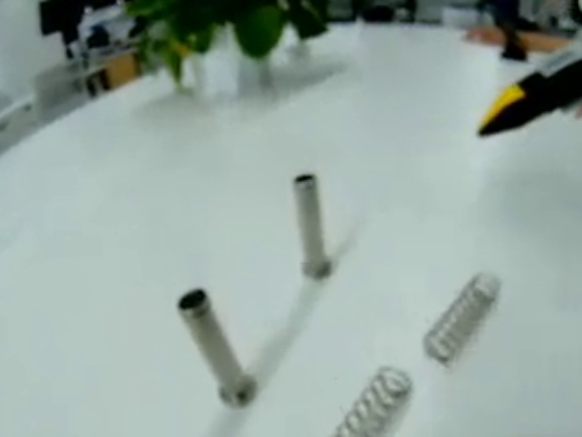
(1) How far from the camera would you say the surface at (x=390, y=150) is? Round it. Say it as you would aloud.
Solution: Thirteen inches.
(2) please estimate depth for the surface at (x=502, y=153)
Round it. Say it as you would aloud.
Solution: Twelve inches.
(3) Can you tell if the surface at (x=209, y=238) is more than 5.2 inches away from the camera?
Solution: Yes.
(4) which one closer to camera, the surface at (x=563, y=171) or the surface at (x=225, y=342)?
Solution: The surface at (x=225, y=342).
(5) How far back from the lens is the surface at (x=155, y=238)? Round it. Say it as you would aloud.
Solution: Eleven inches.
(6) Give an estimate of the distance between the surface at (x=155, y=238) and the surface at (x=563, y=171). Round it. Say it as you would aloud.
Solution: Fourteen inches.
